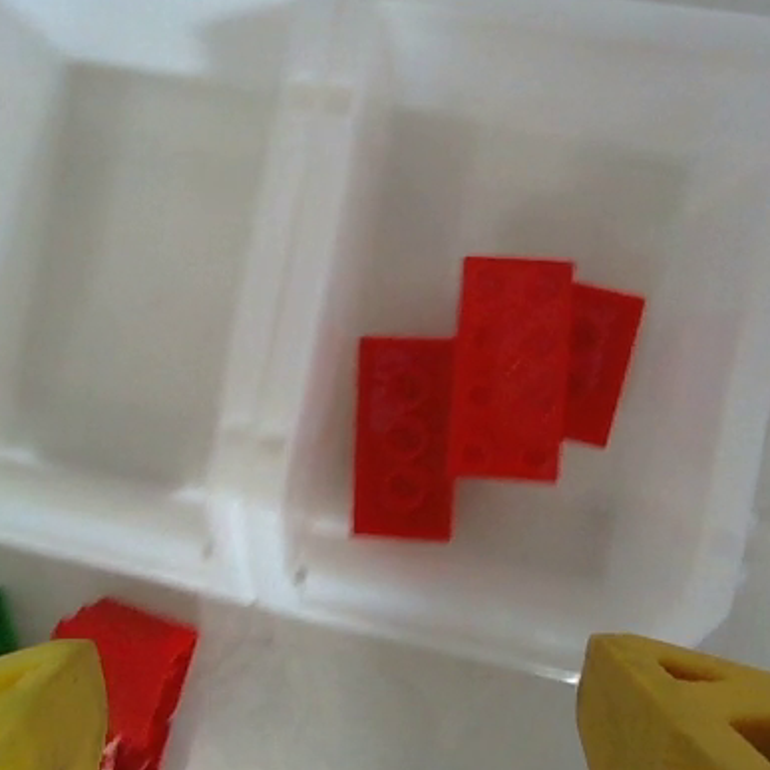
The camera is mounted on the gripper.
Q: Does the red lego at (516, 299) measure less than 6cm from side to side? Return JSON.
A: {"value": true}
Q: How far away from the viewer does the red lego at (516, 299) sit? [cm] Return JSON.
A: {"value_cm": 22.6}
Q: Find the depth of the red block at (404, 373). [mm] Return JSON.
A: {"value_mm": 247}
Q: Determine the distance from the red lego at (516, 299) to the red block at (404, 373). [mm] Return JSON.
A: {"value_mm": 42}
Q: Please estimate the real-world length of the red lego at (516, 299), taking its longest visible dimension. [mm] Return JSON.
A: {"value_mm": 63}
